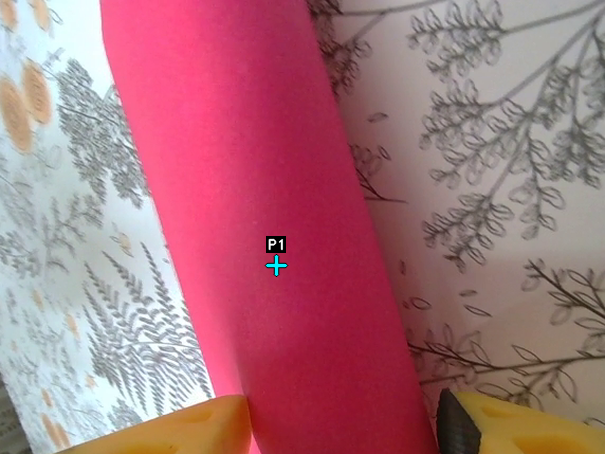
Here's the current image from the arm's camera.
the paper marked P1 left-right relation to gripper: left
